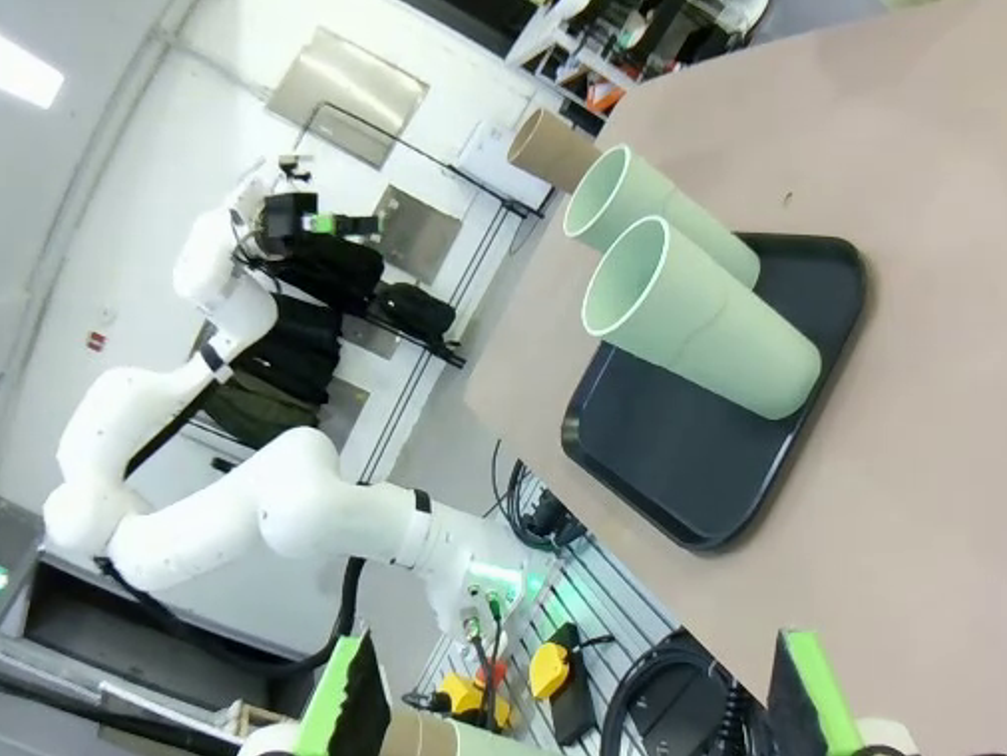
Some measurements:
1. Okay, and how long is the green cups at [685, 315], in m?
0.173 m
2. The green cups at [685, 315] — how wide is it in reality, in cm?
7.2 cm
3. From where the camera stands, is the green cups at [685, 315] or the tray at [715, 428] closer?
the green cups
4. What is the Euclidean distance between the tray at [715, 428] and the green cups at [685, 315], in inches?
6.6 in
